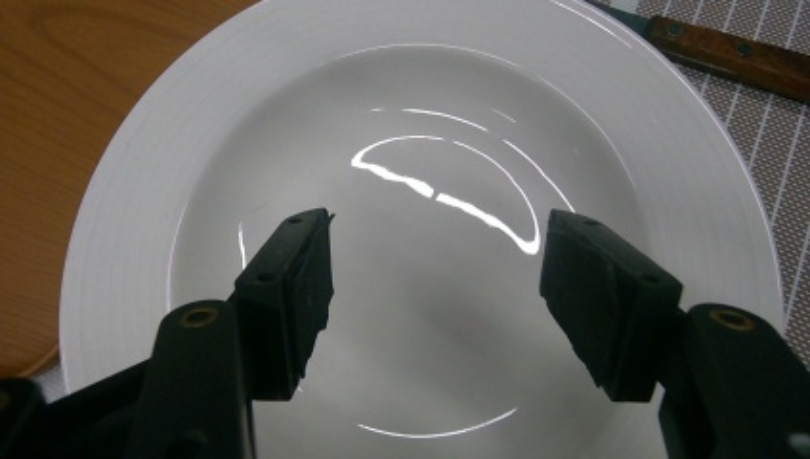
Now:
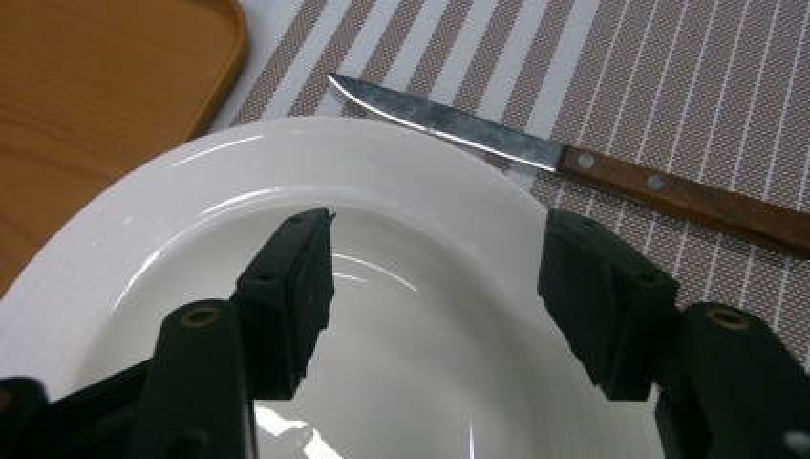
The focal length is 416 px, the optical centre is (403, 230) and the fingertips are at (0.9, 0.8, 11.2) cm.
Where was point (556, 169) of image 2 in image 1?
[645, 36]
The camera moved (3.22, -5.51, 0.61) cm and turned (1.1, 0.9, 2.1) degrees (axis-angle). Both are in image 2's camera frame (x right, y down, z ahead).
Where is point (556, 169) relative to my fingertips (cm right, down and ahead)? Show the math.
Match in image 1: (645, 36)
Lens distortion: small
Without the rotation = (645, 36) rotated by (-1.1, -0.9, -2.1) degrees = (627, 39)
Disparity in y = 39 - 169 = -130 px
Pixels from centre = 39 - 230 = -191 px
Depth = (focal length × move down - pixels from centre × move ahead) / disparity = (416 × (-5.51) - (-191) × 0.61) / (-130) = (-2292.16 - (-116.51)) / (-130) = -2175.65 / (-130) = 16.7 cm
Right of the camera = (x - centre x) × depth / focal length = (556 - 403) × 16.7 / 416 = 6.1 cm
Down from the camera = (y - centre y) × depth / focal length = (169 - 230) × 16.7 / 416 = -2.4 cm
Offset = (right, down, depth) - fingertips = (6.1, -2.4, 16.7) - (0.9, 0.8, 11.2) = (5.2, -3.2, 5.5) cm
If I closed now, would that point be between the fingertips? no
